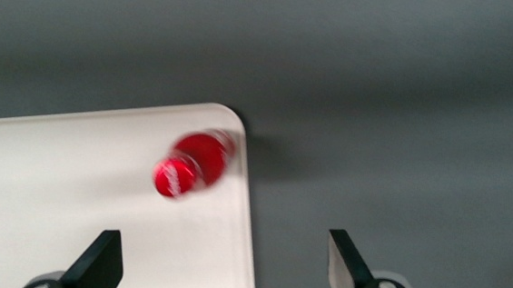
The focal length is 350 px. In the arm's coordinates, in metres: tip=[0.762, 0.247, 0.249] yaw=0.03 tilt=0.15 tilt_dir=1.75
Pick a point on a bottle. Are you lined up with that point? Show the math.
Bottle: at (192, 163)
Going straight down, the gripper lands at: (241, 166)
Offset right in the picture ≈ -0.040 m
Offset up in the picture ≈ 0.015 m
Picture right, in the arm's axes = (cos(yaw), sin(yaw)) = (cos(0.03), sin(0.03)) = (1.000, 0.030)
Picture up, in the arm's axes = (-sin(yaw), cos(yaw)) = (-0.030, 1.000)
Move = offset right × picture right + offset up × picture up = -0.040 × (1.000, 0.030) + 0.015 × (-0.030, 1.000) = (-0.040, 0.014) m
New position = tip + move = (0.762, 0.247) + (-0.040, 0.014) = (0.722, 0.261) m
Length of the move = √((-0.040)² + 0.014²) = 0.042 m
Lined up (within 0.02 m)? 0.042 ≥ 0.02, so no
